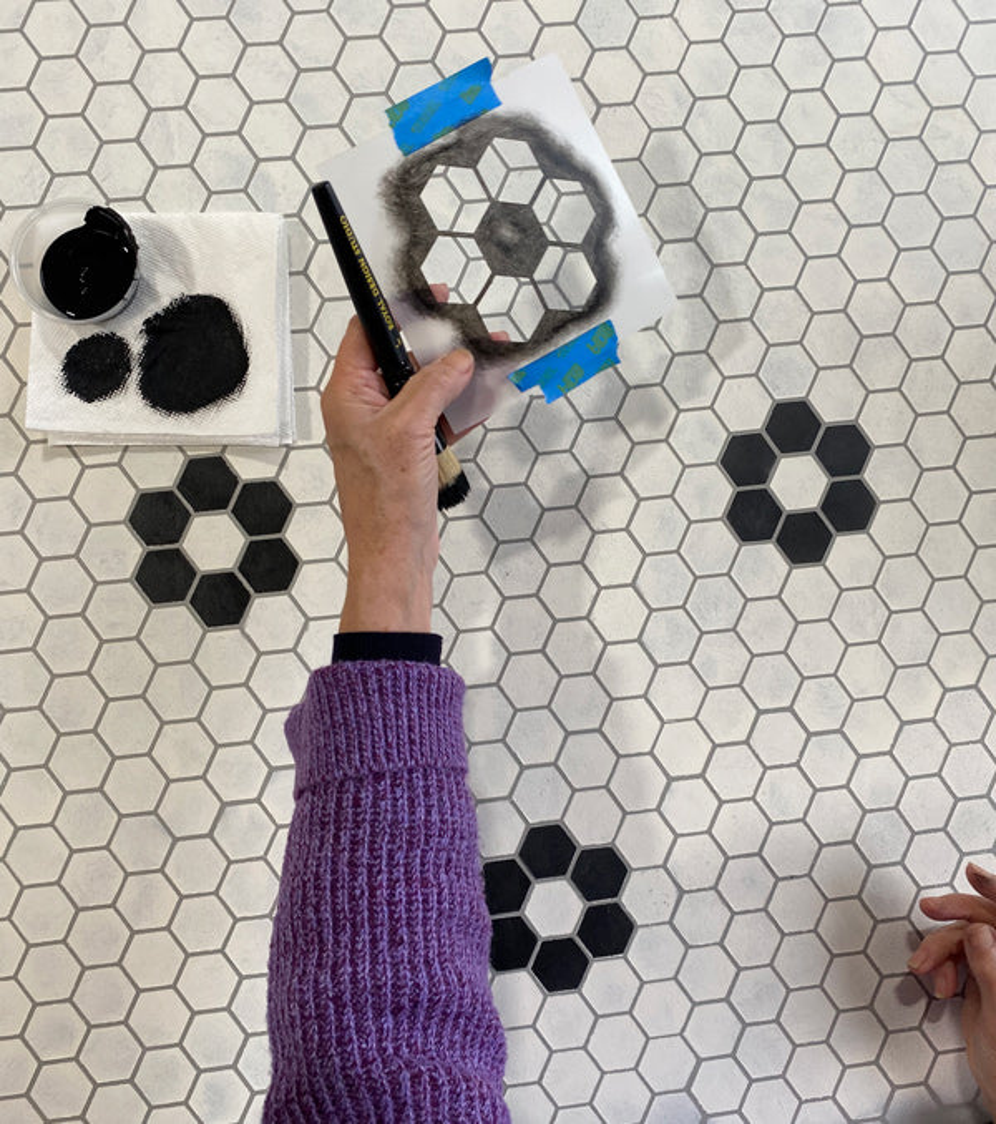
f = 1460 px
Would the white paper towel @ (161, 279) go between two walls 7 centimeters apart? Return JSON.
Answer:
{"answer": false}
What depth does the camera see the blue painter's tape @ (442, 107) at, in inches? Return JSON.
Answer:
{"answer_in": 33.0}
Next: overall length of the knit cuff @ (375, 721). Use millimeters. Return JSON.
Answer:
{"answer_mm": 89}
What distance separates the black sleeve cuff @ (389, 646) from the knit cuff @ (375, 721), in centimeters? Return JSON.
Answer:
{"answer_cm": 4.4}
